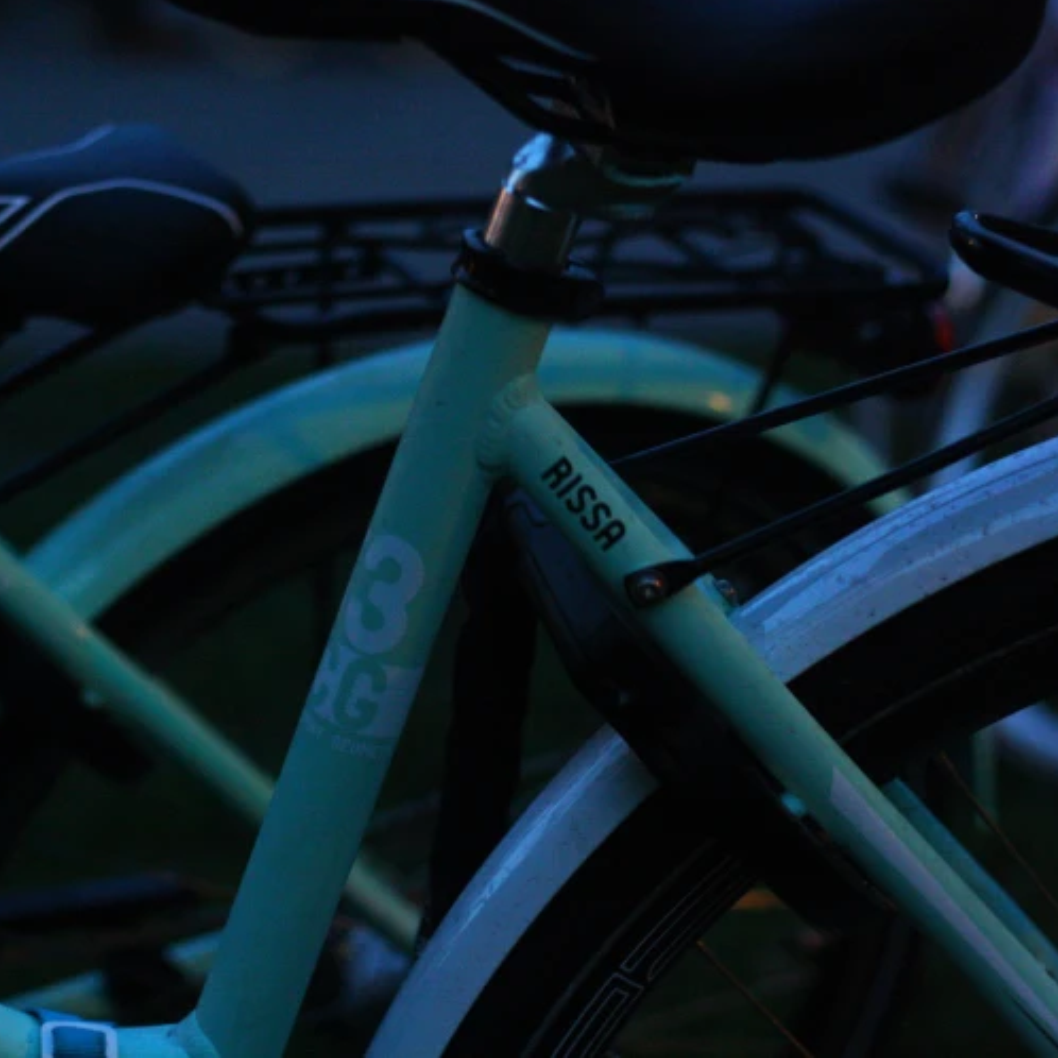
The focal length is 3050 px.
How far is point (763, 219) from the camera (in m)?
1.380
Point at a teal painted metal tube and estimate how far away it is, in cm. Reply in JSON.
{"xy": [132, 689], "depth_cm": 128.9}
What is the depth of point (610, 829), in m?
1.067
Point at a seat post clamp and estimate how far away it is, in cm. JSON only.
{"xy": [527, 283], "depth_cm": 106.0}
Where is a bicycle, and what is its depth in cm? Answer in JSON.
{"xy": [272, 447], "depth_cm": 131.0}
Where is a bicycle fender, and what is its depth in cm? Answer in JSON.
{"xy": [183, 517], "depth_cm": 130.1}
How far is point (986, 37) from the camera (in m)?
1.010
